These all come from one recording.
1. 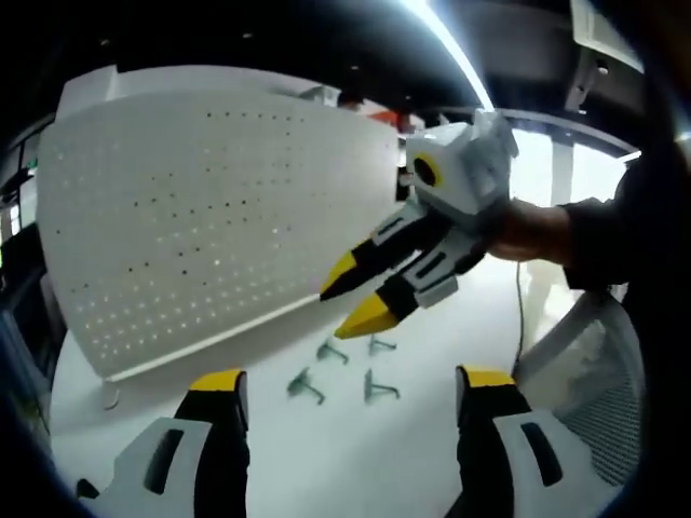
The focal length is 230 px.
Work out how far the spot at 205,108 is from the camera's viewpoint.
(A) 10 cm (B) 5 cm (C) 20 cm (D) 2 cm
(C)

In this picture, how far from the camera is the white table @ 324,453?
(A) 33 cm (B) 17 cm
(B)

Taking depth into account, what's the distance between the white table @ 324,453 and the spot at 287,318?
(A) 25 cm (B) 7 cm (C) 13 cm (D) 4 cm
(A)

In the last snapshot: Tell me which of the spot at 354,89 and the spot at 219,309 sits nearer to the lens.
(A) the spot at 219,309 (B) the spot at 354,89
(A)

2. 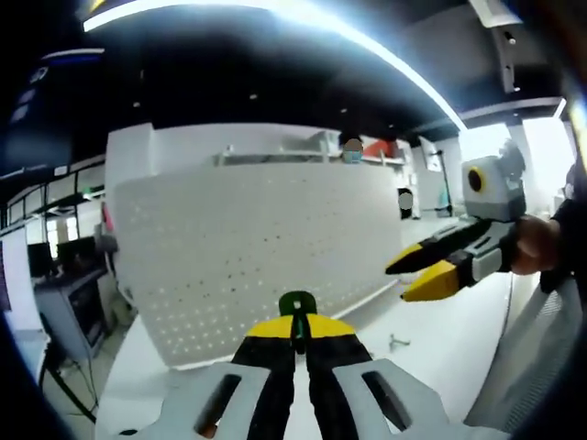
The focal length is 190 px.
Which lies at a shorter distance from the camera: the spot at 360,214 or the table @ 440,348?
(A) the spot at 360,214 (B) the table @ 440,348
(B)

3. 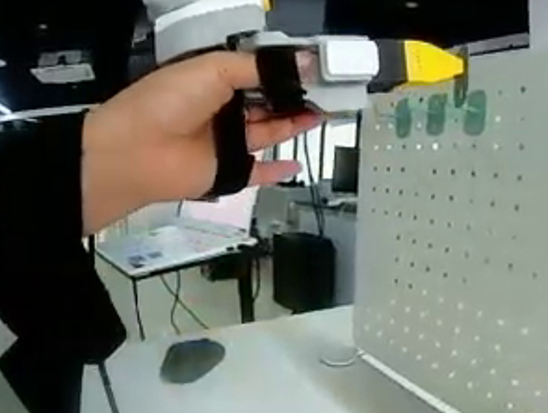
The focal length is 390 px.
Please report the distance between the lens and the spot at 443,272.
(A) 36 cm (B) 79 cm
(A)

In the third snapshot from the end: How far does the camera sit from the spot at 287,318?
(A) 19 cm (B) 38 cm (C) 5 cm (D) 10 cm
(B)

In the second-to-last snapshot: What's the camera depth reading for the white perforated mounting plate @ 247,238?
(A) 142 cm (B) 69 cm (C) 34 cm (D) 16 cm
(C)

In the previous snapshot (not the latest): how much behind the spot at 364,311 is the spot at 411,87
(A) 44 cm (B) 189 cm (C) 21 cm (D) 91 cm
(B)

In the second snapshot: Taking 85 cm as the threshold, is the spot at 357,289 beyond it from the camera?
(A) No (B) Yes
(A)

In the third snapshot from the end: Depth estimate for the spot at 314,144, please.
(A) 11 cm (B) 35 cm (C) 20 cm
(B)

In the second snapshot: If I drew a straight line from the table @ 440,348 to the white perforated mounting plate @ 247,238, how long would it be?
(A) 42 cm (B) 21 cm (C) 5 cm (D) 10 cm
(A)

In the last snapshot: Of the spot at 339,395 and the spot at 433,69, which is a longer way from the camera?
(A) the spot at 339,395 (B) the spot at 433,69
(A)

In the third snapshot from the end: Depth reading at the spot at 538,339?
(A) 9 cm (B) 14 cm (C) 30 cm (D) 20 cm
(C)

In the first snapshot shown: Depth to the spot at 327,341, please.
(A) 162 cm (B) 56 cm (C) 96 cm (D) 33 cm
(D)

